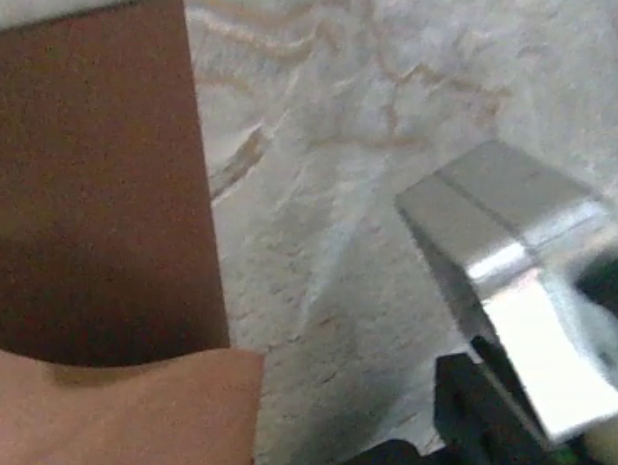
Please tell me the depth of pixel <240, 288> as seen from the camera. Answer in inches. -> ~5.2in
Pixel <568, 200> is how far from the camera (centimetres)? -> ~10.5cm
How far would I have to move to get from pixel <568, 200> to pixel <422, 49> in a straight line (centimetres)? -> ~7.1cm
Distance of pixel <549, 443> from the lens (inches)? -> ~5.6in
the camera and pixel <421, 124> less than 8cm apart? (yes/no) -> no
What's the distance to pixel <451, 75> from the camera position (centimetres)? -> ~17.6cm
